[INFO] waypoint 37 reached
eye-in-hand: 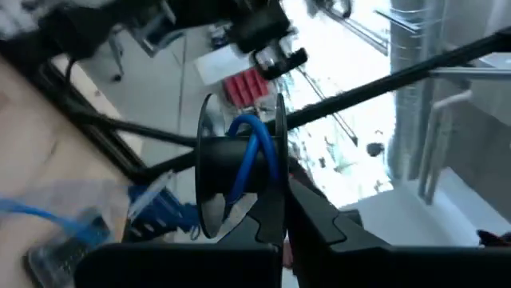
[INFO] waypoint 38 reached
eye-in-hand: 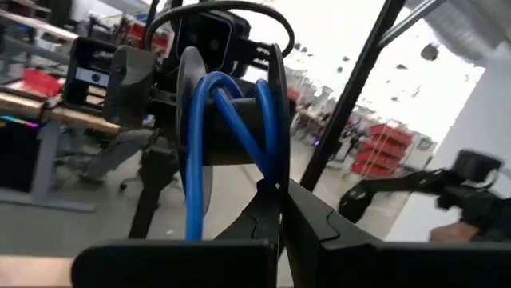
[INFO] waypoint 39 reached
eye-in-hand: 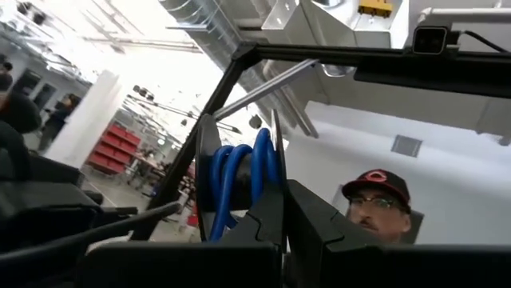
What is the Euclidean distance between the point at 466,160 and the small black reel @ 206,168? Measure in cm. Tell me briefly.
I'd say 376.3 cm.
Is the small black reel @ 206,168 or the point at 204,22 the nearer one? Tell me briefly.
The small black reel @ 206,168, I think.
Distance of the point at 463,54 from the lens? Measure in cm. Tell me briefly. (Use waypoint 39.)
Maybe 40.9 cm.
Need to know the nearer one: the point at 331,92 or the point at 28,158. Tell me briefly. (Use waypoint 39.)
The point at 28,158.
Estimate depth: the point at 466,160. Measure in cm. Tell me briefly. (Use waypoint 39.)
296.2 cm from the camera.
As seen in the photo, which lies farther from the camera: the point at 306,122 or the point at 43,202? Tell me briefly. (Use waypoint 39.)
The farther one is the point at 306,122.
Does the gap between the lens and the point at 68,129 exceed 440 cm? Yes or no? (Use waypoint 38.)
no
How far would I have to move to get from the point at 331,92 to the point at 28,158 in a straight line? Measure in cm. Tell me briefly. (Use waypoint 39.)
About 381.9 cm apart.
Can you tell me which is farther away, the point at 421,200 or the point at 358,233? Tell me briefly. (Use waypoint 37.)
The point at 421,200 is further.
